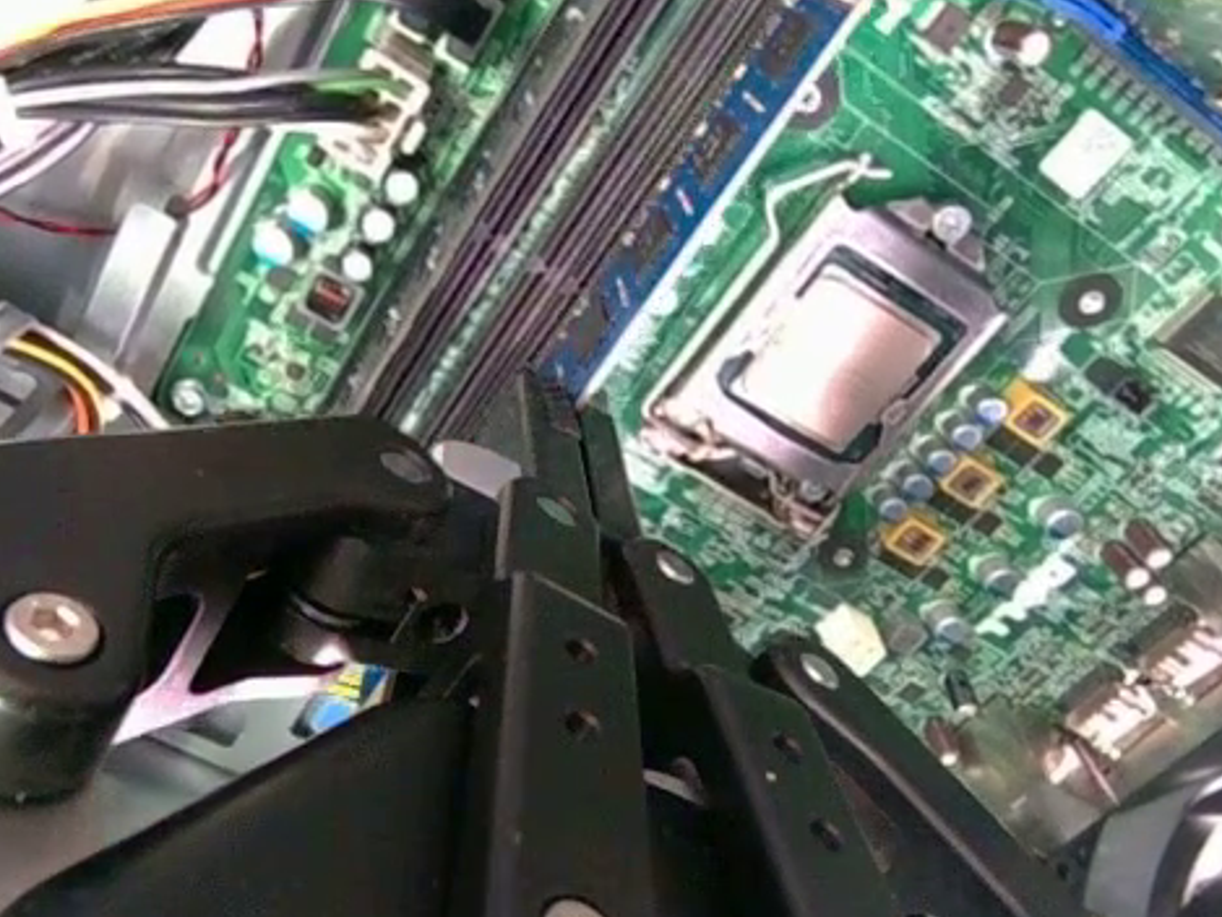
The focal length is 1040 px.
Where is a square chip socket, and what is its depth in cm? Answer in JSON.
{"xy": [814, 368], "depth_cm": 21.3}
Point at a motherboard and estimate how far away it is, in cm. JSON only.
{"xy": [900, 207], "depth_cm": 19.7}
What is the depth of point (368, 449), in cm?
11.8
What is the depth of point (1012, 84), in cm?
18.6
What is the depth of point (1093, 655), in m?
0.258
